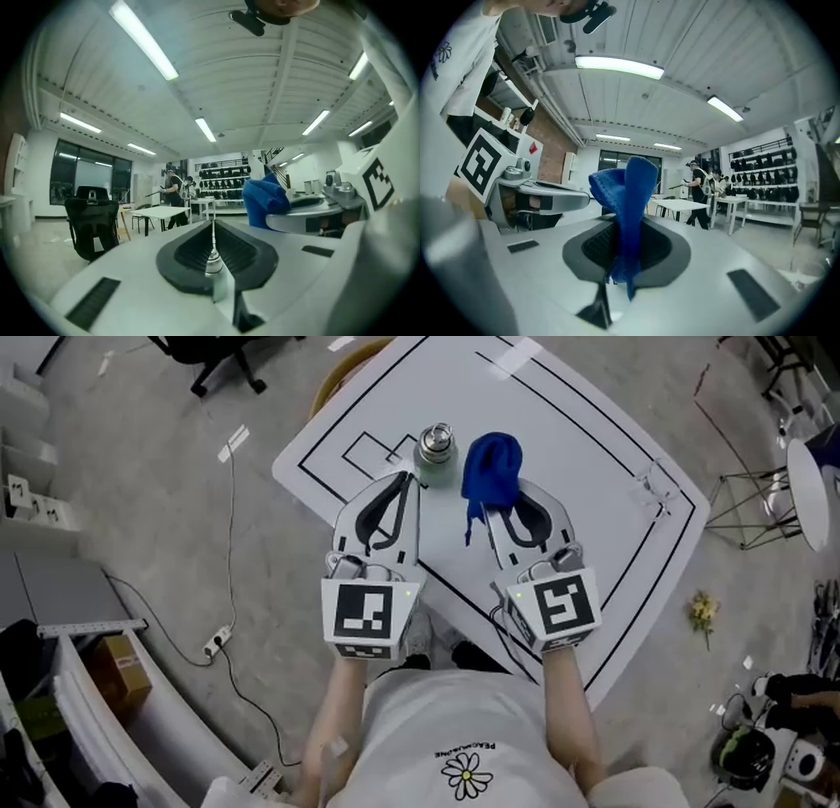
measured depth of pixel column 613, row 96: 1.93 meters.
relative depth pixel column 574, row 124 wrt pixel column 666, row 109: 0.65 meters.
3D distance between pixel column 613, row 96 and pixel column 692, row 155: 4.72 meters.
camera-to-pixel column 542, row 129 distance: 1.91 meters.
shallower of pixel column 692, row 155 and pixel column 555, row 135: Pixel column 555, row 135.
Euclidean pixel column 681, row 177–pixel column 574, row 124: 5.22 meters.
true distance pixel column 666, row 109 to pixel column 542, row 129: 3.14 meters.
